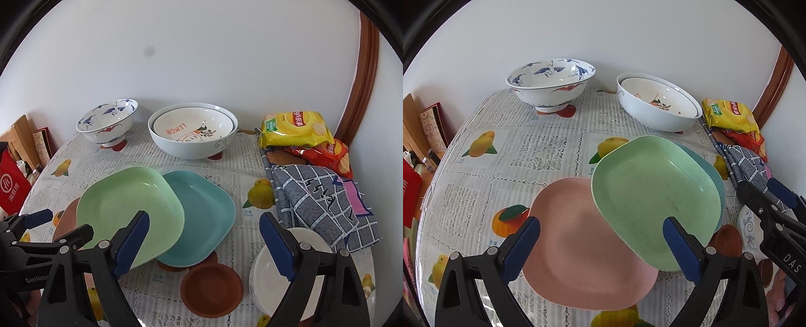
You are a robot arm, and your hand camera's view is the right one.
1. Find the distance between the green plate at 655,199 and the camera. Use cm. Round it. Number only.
17
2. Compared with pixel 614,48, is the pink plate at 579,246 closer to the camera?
yes
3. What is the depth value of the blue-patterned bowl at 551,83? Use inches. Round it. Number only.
12
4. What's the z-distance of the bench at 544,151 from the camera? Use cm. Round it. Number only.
23
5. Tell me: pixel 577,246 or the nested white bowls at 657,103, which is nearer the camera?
pixel 577,246
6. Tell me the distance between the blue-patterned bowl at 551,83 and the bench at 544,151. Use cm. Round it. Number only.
20
